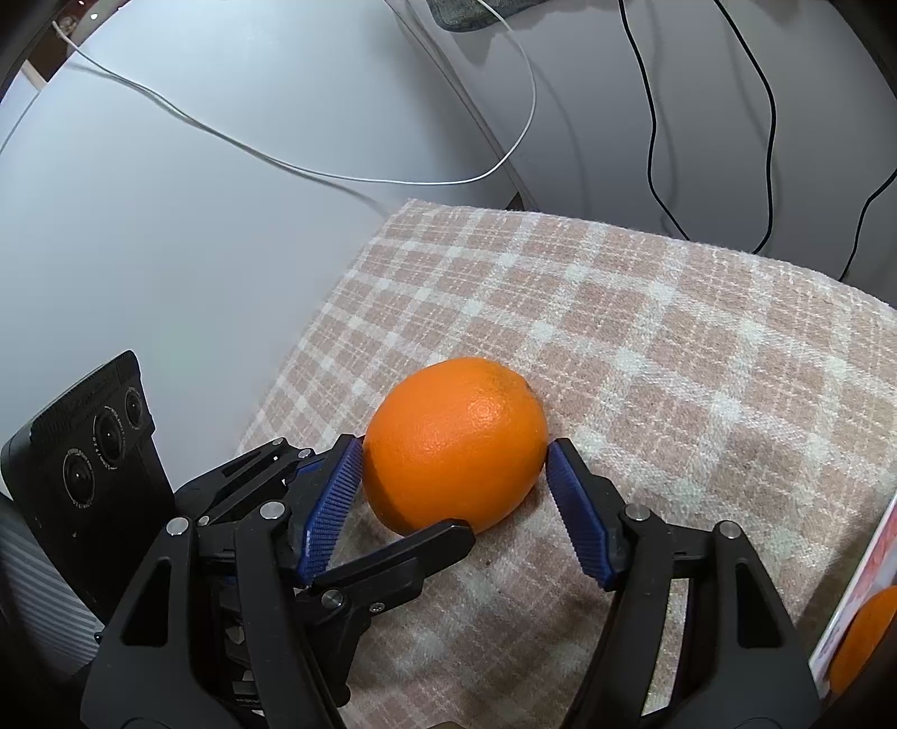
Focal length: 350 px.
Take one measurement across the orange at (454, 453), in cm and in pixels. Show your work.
Physical size ≈ 5.5 cm
Opposite edges: (451, 359), (457, 517)
Size in pixels = √((457 - 451)² + (517 - 359)²) = 158 px
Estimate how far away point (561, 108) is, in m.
0.287
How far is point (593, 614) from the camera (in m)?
0.095
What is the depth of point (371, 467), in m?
0.117
